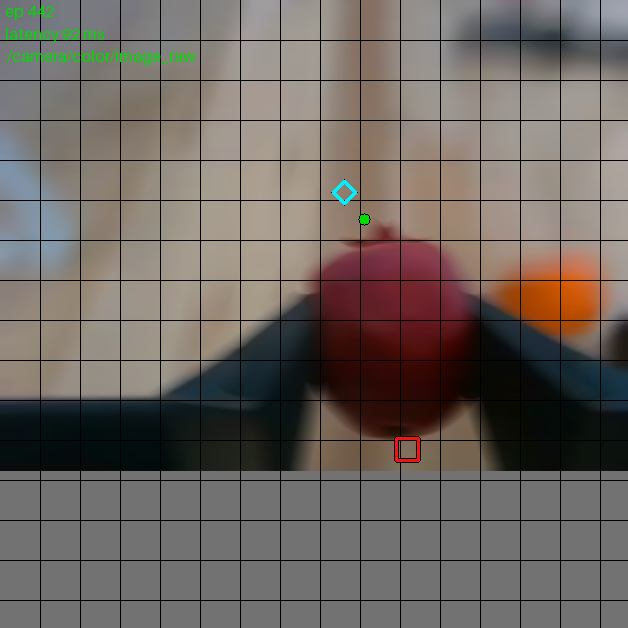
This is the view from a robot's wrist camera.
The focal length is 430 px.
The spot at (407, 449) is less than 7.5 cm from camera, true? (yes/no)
no
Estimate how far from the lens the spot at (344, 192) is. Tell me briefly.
22.4 cm, roughly.
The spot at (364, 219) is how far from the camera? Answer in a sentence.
I'd say 21.5 cm.
